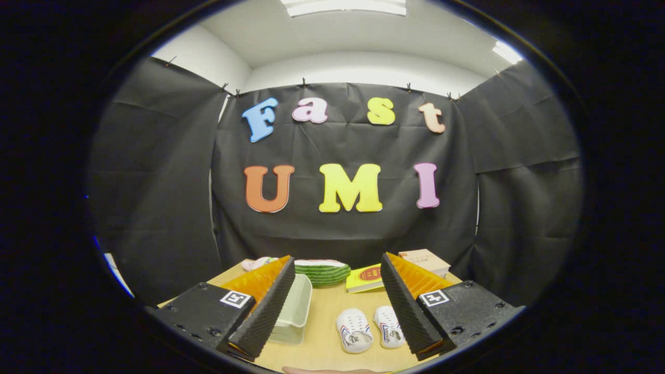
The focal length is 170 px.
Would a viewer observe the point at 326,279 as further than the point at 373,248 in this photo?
No

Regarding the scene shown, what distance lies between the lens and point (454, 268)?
0.888 m

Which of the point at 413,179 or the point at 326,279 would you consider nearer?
the point at 326,279

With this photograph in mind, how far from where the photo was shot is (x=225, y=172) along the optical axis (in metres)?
0.952

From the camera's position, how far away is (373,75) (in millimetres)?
1147

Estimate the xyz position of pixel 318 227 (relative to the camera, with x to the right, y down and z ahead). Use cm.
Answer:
(-10.9, 25.3, 93.2)

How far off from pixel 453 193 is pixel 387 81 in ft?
3.927

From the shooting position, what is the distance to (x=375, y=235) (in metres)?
0.922

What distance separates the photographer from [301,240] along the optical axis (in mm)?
918

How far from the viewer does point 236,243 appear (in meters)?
0.936

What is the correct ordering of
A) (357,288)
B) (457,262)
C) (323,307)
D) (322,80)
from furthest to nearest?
(322,80) → (457,262) → (357,288) → (323,307)

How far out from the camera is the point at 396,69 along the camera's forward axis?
1.151 metres

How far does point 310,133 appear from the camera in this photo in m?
0.997

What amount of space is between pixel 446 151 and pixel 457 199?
0.389 meters

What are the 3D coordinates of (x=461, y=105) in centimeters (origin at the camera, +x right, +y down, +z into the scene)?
(108.1, -83.5, 95.7)

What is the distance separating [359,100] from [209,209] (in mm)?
1356

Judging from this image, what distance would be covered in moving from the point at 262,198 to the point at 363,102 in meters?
1.008

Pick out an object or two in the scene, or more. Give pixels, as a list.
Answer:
- desk (322, 317)
